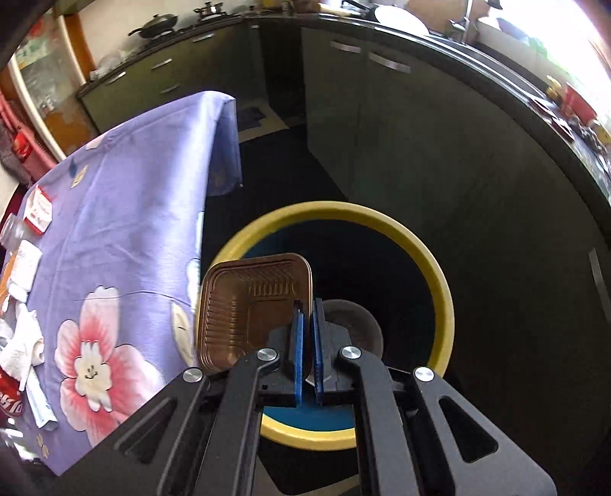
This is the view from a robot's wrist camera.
Would you say the yellow-rimmed bin near x=445, y=301 or the brown plastic tray near x=244, y=305 is farther from the camera?
a) the brown plastic tray b) the yellow-rimmed bin
Answer: b
Would you say the spot at x=447, y=163 or the spot at x=362, y=291 is farther from the camera?
a) the spot at x=362, y=291 b) the spot at x=447, y=163
Answer: b
Would you say the spot at x=189, y=73 or the spot at x=353, y=305 is farther from the camera?
a) the spot at x=353, y=305 b) the spot at x=189, y=73
Answer: b
Would you say the spot at x=214, y=190 or the spot at x=362, y=167 is farther from the camera?
a) the spot at x=362, y=167 b) the spot at x=214, y=190
Answer: a
What distance separates the spot at x=102, y=229 from the camera?
a) 6 centimeters b) 11 centimeters c) 19 centimeters d) 34 centimeters
Answer: c
How far are the brown plastic tray near x=244, y=305 and the spot at x=353, y=305 from each other?
a) 22 centimeters b) 48 centimeters c) 10 centimeters d) 5 centimeters
Answer: a
